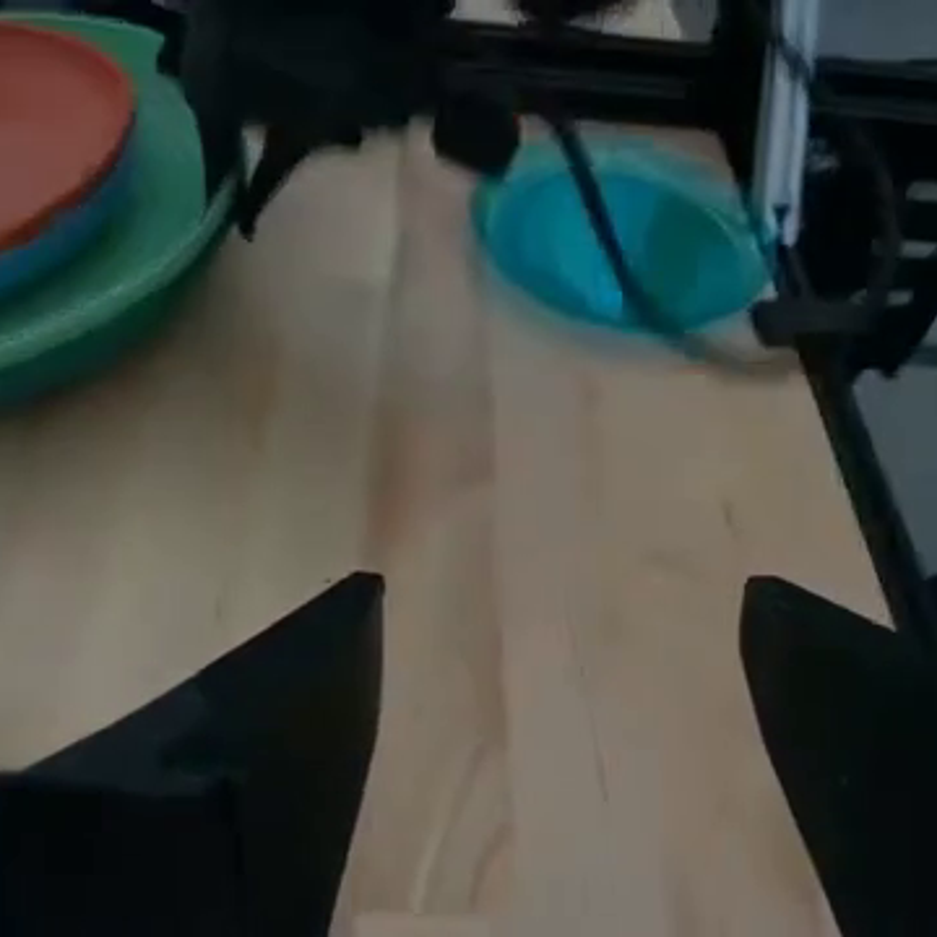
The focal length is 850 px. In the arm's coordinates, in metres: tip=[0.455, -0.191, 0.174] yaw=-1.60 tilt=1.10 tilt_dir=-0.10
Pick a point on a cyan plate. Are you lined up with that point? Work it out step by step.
Cyan plate: at (555, 245)
Spot straight below the gripper: below the image
Error right in the image ≈ 0.034 m
Error up in the image ≈ 0.326 m
Image right, in the arm's axes = (cos(yaw), sin(yaw)) = (cos(-1.60), sin(-1.60)) = (-0.029, -1.000)
Image up, in the arm's axes = (-sin(yaw), cos(yaw)) = (1.000, -0.029)
Move = error right * image right + error up * image up = 0.034 * (-0.029, -1.000) + 0.326 * (1.000, -0.029) = (0.325, -0.043) m
Goal = tip + move = (0.455, -0.191) + (0.325, -0.043) = (0.780, -0.234) m
Distance to move = sqrt(0.325^2 + (-0.043)^2) = 0.328 m
Lined up (within 0.02 m)? 0.328 >= 0.02, so no
